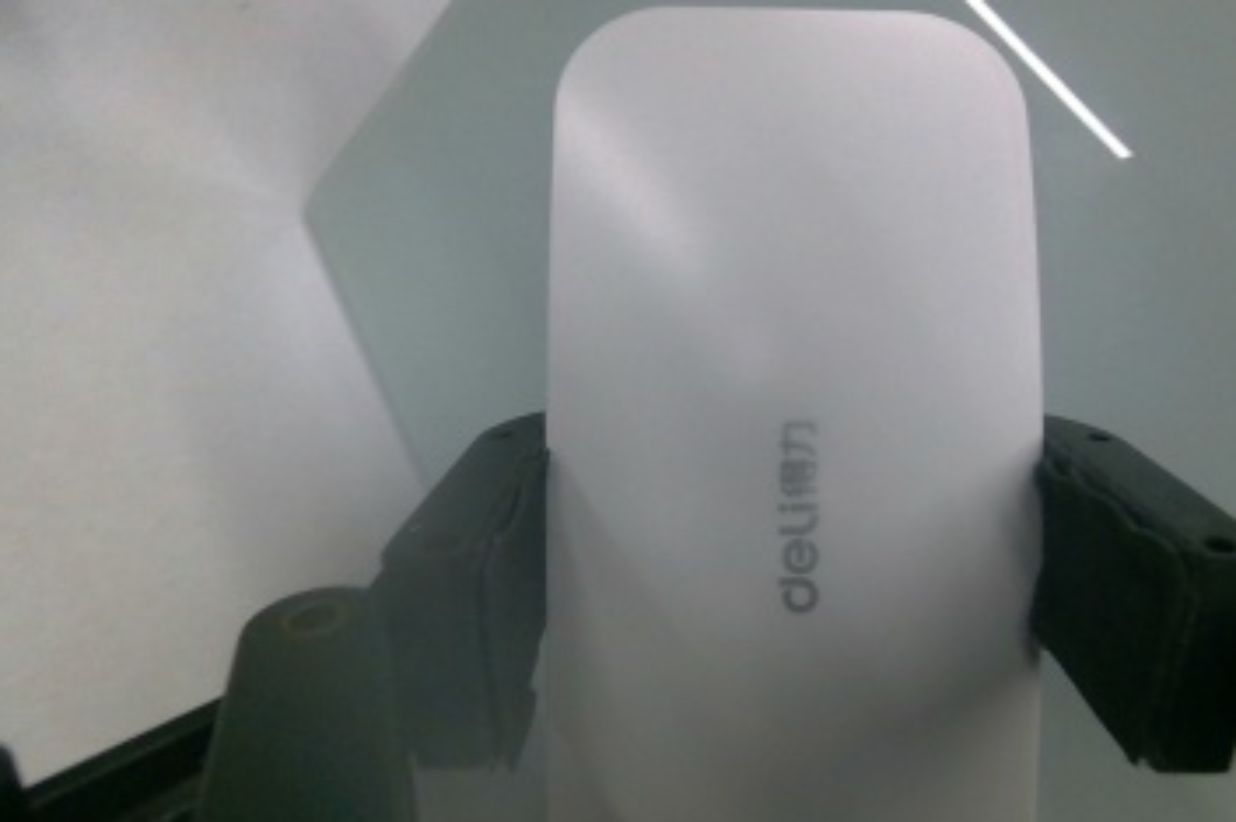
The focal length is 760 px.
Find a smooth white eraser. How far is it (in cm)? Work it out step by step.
Pixel: (796, 411)
Edge pixels: (551, 424), (1041, 424)
Size in pixels = 1041 - 551 = 490 px
Physical size ~ 5.8 cm
Distance = focal length * physical size / size in pixels = 760 * 5.8 / 490 = 9.0 cm
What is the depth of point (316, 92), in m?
0.235
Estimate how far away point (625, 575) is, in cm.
8.7
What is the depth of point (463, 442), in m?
0.174
